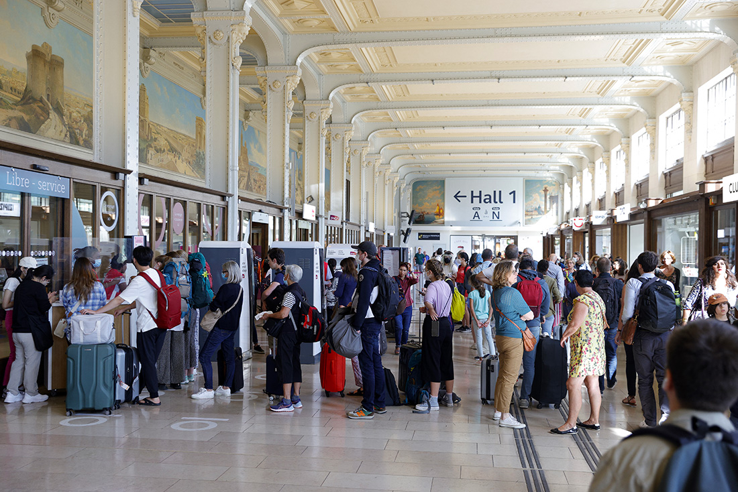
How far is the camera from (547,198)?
38938mm

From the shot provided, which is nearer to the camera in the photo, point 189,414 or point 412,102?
point 189,414

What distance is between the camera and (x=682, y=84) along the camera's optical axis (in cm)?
1600

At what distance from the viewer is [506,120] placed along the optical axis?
23.8 m

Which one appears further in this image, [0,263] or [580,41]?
[580,41]

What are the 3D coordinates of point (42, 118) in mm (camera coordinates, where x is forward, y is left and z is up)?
(7617, 4117, 1604)

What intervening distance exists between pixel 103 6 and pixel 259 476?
21.3 ft

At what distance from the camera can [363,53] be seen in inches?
623

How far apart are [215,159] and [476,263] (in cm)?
522

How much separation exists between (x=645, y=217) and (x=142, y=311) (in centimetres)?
1644

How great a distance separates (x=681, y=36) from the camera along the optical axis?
1290 centimetres

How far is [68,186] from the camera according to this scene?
7094mm

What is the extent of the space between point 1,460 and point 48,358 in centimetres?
217

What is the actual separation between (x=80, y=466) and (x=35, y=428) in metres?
1.26

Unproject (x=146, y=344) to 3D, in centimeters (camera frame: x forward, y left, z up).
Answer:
(602, 222, -99)

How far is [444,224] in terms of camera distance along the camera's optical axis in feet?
129

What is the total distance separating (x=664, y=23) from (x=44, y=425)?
13.4m

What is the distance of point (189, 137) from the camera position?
15.5 m

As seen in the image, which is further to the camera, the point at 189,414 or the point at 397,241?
the point at 397,241

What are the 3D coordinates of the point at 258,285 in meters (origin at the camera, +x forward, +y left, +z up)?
(11.09, 2.03, -0.72)

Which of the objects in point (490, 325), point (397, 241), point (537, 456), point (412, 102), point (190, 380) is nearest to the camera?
point (537, 456)

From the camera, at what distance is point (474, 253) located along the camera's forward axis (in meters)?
11.1

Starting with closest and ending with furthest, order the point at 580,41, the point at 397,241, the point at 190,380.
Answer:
1. the point at 190,380
2. the point at 580,41
3. the point at 397,241
